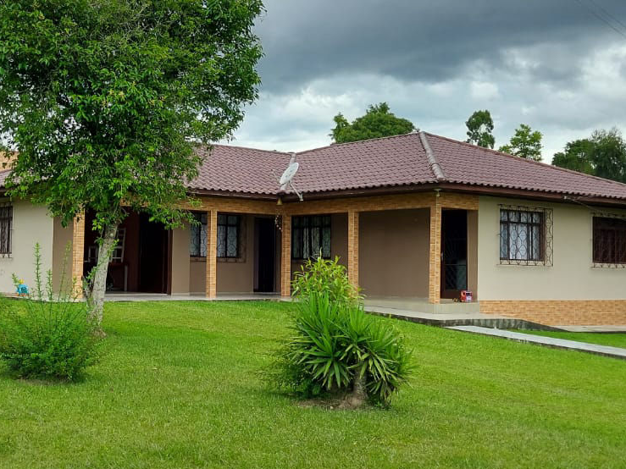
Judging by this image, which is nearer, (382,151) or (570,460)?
(570,460)

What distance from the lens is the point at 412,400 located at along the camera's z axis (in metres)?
8.97

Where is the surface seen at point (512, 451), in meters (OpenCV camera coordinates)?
(1.63, 1.78, 6.68)

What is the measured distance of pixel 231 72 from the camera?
13447 millimetres

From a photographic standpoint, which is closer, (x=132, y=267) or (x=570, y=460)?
(x=570, y=460)

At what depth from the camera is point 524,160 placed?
2318cm

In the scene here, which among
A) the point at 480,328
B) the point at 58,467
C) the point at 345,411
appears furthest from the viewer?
the point at 480,328

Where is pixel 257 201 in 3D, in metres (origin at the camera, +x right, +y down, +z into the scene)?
(-1.55, -0.93, 21.58)

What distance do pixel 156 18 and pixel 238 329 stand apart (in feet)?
19.3

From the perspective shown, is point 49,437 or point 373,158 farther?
point 373,158

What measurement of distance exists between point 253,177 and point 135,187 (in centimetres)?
1038

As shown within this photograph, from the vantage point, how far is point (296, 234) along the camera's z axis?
23328 mm

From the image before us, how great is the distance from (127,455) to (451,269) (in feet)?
54.7

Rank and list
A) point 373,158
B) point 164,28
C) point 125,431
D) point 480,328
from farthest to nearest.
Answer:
point 373,158
point 480,328
point 164,28
point 125,431

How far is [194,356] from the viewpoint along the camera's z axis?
36.6 feet

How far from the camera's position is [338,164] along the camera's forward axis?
23162mm

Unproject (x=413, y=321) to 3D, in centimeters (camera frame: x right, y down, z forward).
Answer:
(224, 195, 1807)

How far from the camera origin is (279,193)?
2149 cm

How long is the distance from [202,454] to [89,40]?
7.73 metres

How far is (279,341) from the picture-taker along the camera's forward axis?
29.5 ft

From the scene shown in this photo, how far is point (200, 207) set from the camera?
18656 mm

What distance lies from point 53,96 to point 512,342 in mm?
9884

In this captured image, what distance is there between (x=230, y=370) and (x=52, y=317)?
8.24 feet
